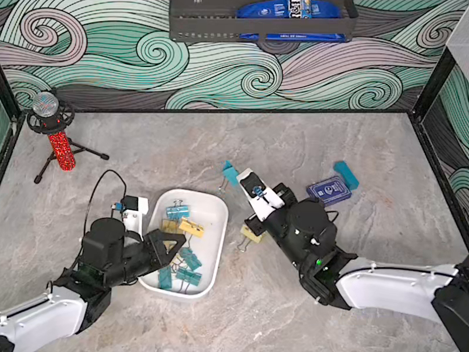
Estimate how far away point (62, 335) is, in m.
0.594
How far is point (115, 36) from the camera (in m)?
1.089
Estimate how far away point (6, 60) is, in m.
1.142
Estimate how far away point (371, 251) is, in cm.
97.2
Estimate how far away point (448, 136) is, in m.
1.145
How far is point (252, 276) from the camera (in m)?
0.920
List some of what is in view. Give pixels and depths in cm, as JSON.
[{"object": "red sequin microphone", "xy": [49, 116], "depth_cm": 87.6}, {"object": "teal small box", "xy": [350, 180], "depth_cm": 106.6}]
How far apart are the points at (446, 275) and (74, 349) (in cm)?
66.4
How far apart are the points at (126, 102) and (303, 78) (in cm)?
51.1
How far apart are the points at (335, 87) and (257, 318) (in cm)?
68.5
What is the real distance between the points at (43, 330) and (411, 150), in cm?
101.2
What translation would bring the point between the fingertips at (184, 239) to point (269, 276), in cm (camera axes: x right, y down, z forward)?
18.1, 9.5, 7.1
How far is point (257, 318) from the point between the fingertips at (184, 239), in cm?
21.9
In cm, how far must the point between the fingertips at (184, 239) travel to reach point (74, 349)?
29.6
